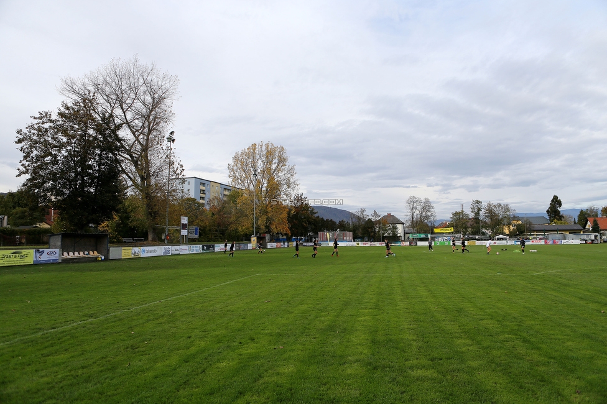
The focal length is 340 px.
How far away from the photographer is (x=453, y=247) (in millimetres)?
40875

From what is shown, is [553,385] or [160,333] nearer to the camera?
[553,385]

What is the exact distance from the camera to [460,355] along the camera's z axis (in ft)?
18.9

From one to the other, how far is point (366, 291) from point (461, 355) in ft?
21.8

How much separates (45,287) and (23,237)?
139ft

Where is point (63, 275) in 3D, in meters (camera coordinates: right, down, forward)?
(-12.89, 3.93, 18.50)

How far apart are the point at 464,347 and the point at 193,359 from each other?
474cm

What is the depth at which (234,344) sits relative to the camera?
643cm

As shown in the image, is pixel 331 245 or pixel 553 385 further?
pixel 331 245

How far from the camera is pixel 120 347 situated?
6312 millimetres

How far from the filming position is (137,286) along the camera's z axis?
14281 mm

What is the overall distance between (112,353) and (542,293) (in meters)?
12.7

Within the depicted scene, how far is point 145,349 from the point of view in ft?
20.4

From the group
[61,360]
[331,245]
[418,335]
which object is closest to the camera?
[61,360]

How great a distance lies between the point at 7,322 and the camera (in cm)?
816

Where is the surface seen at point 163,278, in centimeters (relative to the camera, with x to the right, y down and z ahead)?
(-700, 381, 1719)

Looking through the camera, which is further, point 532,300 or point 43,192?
point 43,192

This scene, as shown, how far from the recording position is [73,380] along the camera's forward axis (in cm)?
490

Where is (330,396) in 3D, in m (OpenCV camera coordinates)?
(0.34, 2.47, 4.36)

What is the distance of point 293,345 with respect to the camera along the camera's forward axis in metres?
6.33

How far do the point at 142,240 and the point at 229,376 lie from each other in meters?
57.9

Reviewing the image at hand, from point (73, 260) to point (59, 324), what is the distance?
23.5m

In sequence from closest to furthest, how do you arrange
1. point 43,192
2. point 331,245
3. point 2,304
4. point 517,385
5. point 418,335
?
point 517,385
point 418,335
point 2,304
point 43,192
point 331,245
